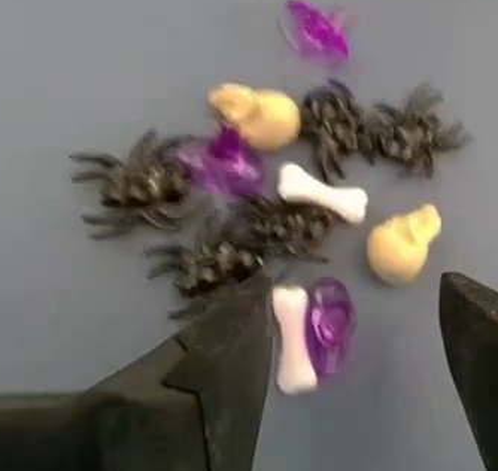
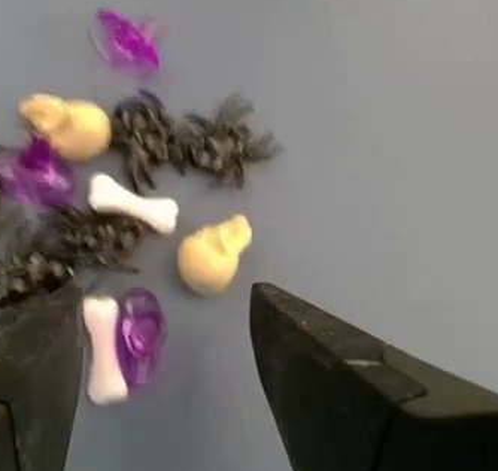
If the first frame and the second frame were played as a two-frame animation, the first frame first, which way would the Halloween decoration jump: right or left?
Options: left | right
left
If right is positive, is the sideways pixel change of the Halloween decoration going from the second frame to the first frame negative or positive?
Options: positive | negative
positive
